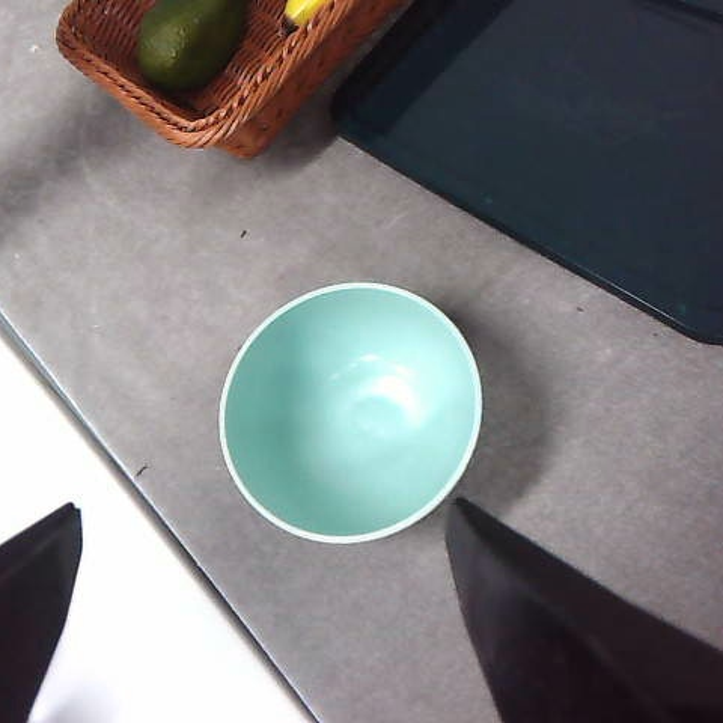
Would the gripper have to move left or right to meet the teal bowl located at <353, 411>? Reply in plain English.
Compared with the jaws, the teal bowl located at <353, 411> is off to the right.
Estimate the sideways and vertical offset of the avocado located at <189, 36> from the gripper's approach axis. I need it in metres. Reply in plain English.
To center the avocado located at <189, 36> on the tool axis, the gripper moves 0.049 metres left and 0.108 metres up.
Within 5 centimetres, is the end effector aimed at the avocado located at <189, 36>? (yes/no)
no
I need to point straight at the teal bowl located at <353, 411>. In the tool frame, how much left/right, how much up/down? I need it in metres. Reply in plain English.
In the gripper's frame, pointing the fingers straight at the teal bowl located at <353, 411> calls for a shift of 0.047 metres right and 0.083 metres down.
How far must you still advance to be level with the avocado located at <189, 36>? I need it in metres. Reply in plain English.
The fingertips would draw level with the avocado located at <189, 36> after a forward move of 0.389 metres.
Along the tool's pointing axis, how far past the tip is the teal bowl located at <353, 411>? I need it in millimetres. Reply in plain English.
Moving straight along its axis, the tool tip reaches the level of the teal bowl located at <353, 411> after 219 millimetres.
